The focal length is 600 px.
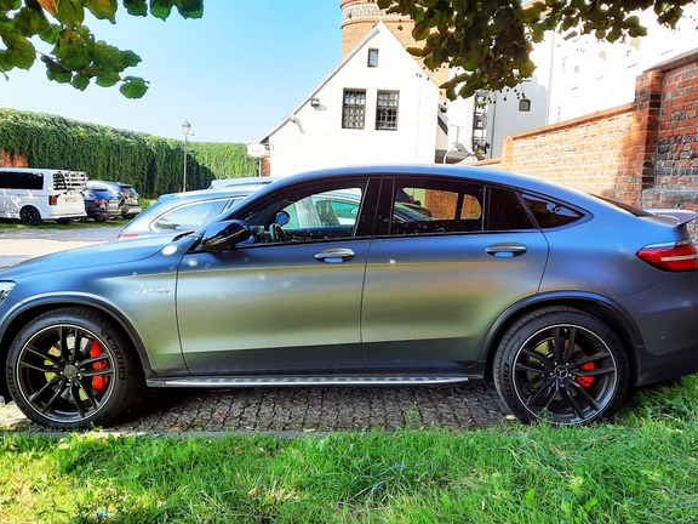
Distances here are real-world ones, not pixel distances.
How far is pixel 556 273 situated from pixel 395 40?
28332 mm

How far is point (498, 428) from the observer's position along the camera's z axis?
12.3 feet

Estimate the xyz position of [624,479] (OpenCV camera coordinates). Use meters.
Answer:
(1.29, 1.02, 2.83)

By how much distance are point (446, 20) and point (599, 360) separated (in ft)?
7.92

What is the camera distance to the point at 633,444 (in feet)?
10.5

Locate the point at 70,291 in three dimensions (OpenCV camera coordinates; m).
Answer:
(-1.80, 0.19, 3.91)

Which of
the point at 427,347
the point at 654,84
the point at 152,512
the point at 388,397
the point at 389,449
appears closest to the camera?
the point at 152,512

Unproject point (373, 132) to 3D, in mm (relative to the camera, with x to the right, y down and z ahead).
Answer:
(1251, -6501, 30359)

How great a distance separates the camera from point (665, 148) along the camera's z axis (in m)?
7.52

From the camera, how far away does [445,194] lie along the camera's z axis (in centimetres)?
406

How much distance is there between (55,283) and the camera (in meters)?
3.95

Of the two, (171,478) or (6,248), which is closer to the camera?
(171,478)

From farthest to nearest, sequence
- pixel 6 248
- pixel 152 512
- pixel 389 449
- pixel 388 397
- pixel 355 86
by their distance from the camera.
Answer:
pixel 355 86 > pixel 6 248 > pixel 388 397 > pixel 389 449 > pixel 152 512

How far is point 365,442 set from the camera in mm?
3316

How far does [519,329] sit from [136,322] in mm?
2453

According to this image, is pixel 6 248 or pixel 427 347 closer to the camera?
pixel 427 347

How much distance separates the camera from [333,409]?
4.33 metres

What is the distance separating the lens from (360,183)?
13.4ft

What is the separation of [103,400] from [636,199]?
6958 millimetres

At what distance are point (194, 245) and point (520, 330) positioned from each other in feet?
7.16

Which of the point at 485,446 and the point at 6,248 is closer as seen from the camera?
the point at 485,446

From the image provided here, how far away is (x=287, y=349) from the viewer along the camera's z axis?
3891mm

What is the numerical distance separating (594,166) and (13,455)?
28.8ft
